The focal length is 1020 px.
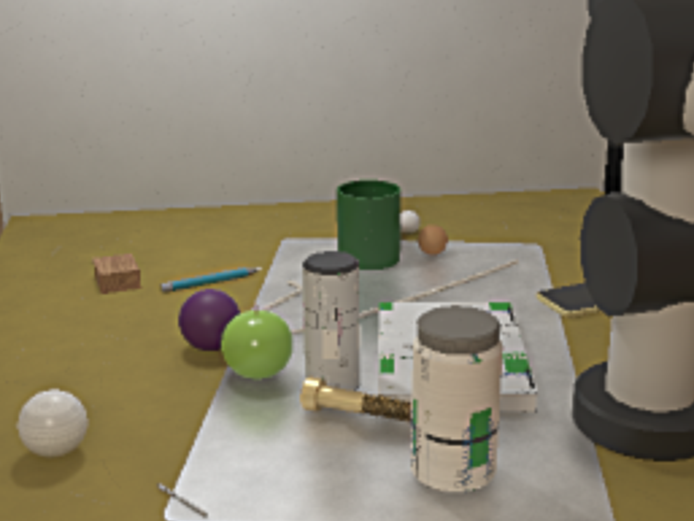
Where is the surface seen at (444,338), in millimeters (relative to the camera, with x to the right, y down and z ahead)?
(74, 60, 768)

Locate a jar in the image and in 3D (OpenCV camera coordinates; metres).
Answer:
(455, 398), at (0.084, 0.106, 0.779)

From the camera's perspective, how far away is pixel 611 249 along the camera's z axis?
83.5 centimetres

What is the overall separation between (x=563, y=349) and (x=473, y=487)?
0.295m

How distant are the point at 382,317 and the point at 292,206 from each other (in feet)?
1.556

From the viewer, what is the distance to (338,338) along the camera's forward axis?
939 mm

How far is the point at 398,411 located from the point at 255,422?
0.132m

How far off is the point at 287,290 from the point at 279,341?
0.246 m

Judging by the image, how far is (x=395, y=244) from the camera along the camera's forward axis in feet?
4.220

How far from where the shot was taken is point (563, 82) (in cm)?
154.7

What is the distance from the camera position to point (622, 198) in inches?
32.49

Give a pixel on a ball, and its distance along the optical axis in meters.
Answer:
[52,425], 0.846 meters

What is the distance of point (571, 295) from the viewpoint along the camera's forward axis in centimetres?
117.7

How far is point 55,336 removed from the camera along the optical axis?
3.631ft

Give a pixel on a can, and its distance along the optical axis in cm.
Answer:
(330, 317), 93.0 cm

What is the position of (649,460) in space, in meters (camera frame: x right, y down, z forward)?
(0.259, 0.171, 0.858)

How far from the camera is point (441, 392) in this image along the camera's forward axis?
0.781 meters
